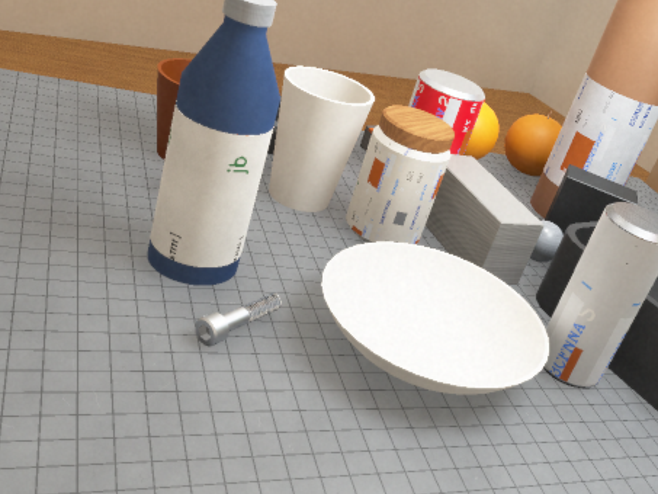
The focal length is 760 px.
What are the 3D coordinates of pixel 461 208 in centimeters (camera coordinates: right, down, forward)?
(11.5, -3.4, 65.3)

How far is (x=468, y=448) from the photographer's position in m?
0.46

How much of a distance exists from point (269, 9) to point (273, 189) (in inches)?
8.99

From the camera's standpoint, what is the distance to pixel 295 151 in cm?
63.5

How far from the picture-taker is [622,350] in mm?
563

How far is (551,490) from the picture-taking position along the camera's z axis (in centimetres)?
44.3

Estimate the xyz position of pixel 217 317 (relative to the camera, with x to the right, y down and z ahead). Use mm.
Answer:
(-67, 43, 477)

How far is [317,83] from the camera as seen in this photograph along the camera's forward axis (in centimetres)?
66.9

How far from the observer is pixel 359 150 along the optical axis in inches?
32.31

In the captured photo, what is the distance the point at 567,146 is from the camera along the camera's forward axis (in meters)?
0.77

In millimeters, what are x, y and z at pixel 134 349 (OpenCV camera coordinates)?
(-111, 59, 463)

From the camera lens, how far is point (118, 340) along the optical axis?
0.47 meters

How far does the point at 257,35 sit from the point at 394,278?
209 mm

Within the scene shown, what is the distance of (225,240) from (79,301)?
0.315 feet

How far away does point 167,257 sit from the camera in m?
0.53
